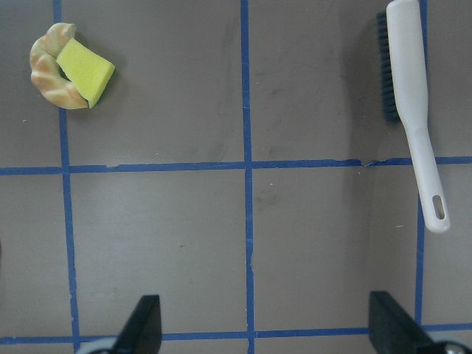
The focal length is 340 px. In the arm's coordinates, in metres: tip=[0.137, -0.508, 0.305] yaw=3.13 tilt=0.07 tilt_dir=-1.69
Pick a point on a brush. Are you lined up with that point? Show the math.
Brush: pixel (400, 33)
Spot straight below the gripper: (245, 215)
Offset right in the image ~ 0.183 m
Offset up in the image ~ 0.220 m
Image right, in the arm's axes = (cos(yaw), sin(yaw)) = (cos(3.13), sin(3.13)) = (-1.000, 0.012)
Image up, in the arm's axes = (-sin(yaw), cos(yaw)) = (-0.012, -1.000)
Move = offset right * image right + offset up * image up = 0.183 * (-1.000, 0.012) + 0.220 * (-0.012, -1.000) = (-0.186, -0.218) m
Goal = tip + move = (0.137, -0.508) + (-0.186, -0.218) = (-0.049, -0.726) m
Distance to move = sqrt((-0.186)**2 + (-0.218)**2) = 0.287 m
Lined up (within 0.02 m)? 0.287 >= 0.02, so no
